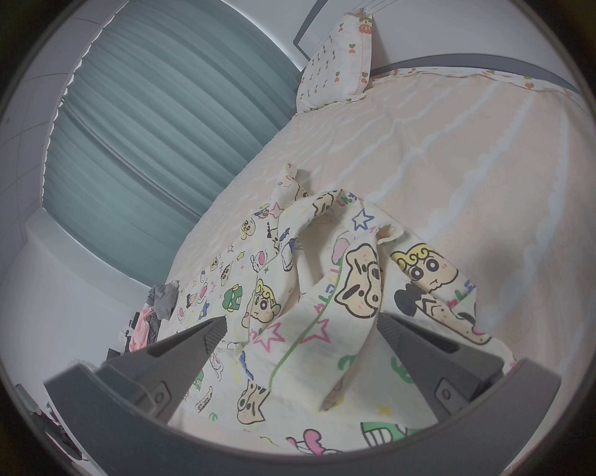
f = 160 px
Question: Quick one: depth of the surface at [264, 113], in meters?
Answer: about 1.184 m

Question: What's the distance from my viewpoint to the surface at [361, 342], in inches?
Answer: about 3.4 in

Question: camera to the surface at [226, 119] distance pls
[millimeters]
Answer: about 1122 mm

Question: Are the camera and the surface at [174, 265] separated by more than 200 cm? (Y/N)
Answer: N

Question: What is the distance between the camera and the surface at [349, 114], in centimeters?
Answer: about 35.1 cm

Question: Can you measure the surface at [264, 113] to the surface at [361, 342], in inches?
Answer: about 64.4 in

